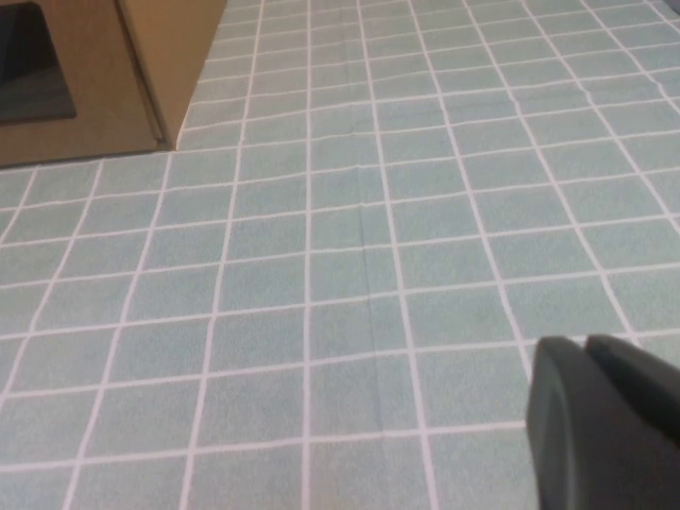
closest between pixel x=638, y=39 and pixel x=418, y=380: pixel x=418, y=380
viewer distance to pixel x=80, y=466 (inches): 9.4
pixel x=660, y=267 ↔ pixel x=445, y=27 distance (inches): 11.7
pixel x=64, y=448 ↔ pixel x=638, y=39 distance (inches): 17.5
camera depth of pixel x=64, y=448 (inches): 9.6
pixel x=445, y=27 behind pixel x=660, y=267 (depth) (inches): 8.8
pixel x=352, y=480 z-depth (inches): 8.8
